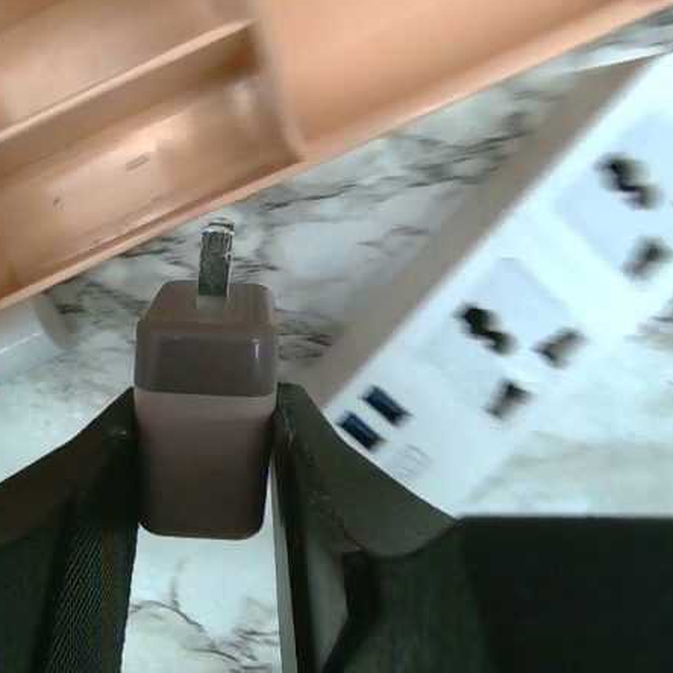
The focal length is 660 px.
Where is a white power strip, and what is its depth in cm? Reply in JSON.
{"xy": [579, 264], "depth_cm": 16.2}
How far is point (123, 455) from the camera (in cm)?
10.7
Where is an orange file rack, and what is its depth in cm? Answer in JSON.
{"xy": [49, 128], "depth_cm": 12.9}
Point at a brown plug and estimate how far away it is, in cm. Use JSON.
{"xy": [206, 352], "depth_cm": 11.8}
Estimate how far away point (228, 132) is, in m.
0.171
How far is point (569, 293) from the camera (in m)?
0.164
